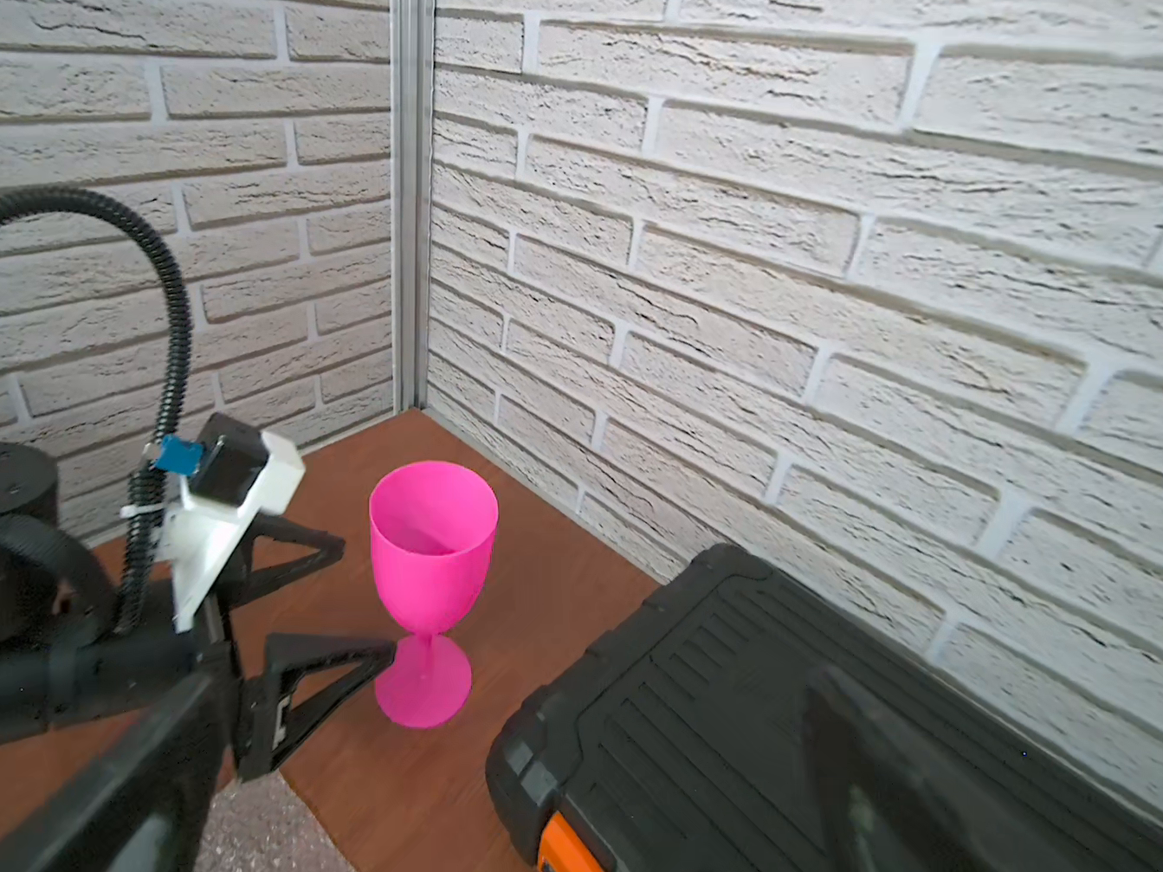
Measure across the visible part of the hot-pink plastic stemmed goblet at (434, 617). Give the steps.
Actual span ≈ 18.4 cm
Endpoints: (434, 461), (434, 726)
Apparent span = 726 - 461 = 265 px
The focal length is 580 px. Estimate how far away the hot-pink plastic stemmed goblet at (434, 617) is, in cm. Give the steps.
Distance from the camera = focal length * actual span / apparent span = 580 * 18.4 / 265 = 40.3 cm
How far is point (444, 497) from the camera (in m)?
0.429
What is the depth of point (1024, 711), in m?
0.400
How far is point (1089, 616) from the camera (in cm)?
36.3
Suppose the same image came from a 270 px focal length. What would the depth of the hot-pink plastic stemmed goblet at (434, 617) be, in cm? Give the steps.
Distance from the camera = focal length * actual span / apparent span = 270 * 18.4 / 265 = 18.7 cm
